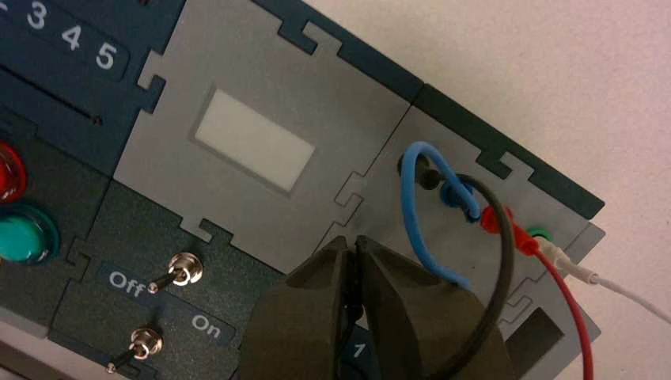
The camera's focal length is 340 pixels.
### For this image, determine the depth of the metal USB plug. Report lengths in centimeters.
No metal USB plug visible.

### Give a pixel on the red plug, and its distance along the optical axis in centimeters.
(522, 238), 12.5 centimeters

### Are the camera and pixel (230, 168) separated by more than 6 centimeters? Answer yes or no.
Yes.

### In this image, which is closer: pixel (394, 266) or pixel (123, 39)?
Pixel (394, 266).

